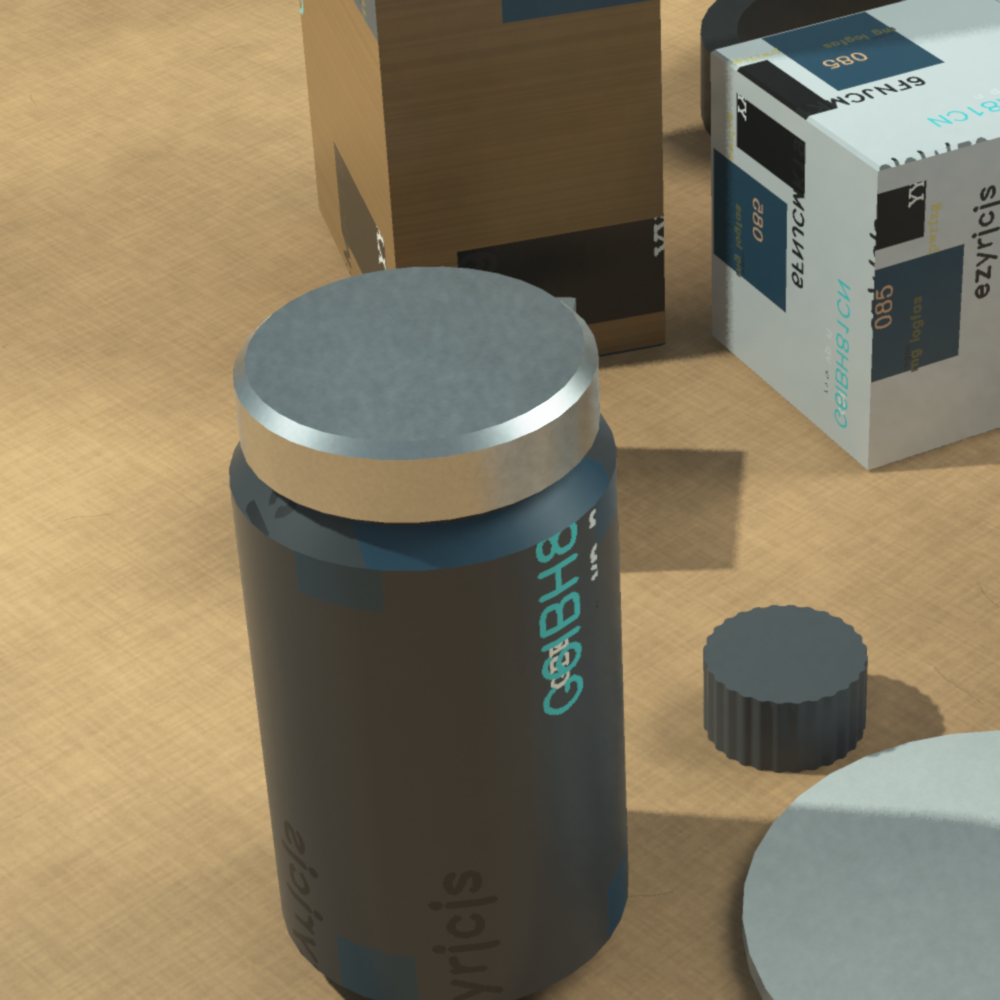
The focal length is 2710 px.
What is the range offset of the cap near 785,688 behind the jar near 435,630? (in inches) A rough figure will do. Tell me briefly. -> It's 4 inches deeper.
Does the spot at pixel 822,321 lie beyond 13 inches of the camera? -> Yes.
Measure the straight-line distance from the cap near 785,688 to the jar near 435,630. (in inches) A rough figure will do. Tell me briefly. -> I'd say 4 inches.
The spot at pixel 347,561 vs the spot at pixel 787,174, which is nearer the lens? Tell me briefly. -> The spot at pixel 347,561 is nearer.
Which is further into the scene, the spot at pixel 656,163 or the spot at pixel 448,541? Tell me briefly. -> The spot at pixel 656,163 is the more distant one.
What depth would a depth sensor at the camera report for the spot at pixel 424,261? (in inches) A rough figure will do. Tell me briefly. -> Maybe 24 inches.
